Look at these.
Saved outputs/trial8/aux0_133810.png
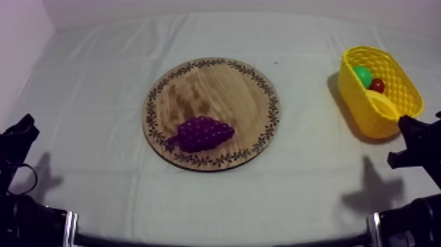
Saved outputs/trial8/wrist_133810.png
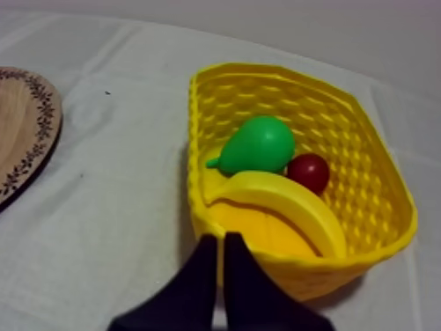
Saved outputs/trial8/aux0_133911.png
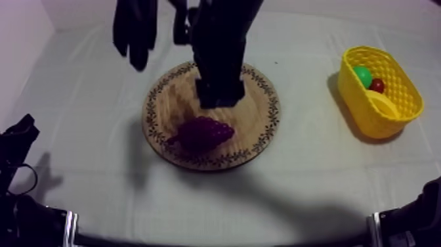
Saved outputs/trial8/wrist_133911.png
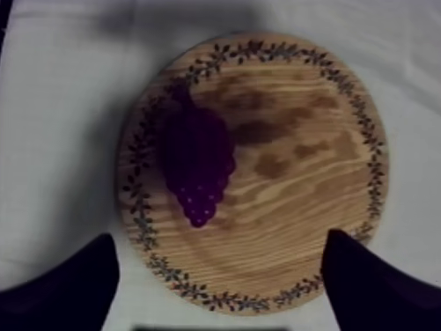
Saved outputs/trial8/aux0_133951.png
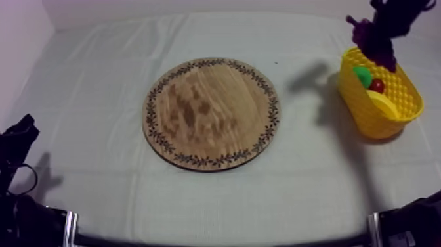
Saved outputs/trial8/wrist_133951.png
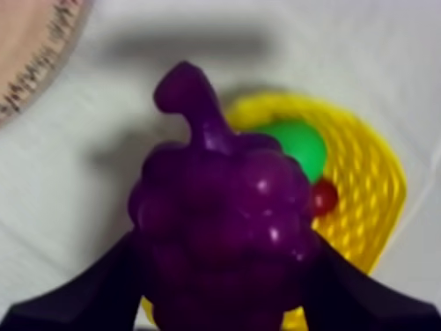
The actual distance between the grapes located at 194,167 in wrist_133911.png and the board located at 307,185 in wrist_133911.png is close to 13.6 cm.
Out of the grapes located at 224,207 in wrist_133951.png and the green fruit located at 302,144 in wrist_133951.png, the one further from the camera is the green fruit.
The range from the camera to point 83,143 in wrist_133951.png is 29.9 cm.
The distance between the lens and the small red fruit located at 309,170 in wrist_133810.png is 33.8 cm.
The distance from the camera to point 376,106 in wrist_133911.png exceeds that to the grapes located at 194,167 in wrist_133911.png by 7.2 cm.
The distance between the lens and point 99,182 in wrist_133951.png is 30.7 cm.
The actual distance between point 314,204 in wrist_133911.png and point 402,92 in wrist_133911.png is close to 17.9 cm.
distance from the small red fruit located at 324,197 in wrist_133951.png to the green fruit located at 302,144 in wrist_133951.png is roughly 6.5 cm
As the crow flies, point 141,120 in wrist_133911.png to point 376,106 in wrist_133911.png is 25.7 cm.
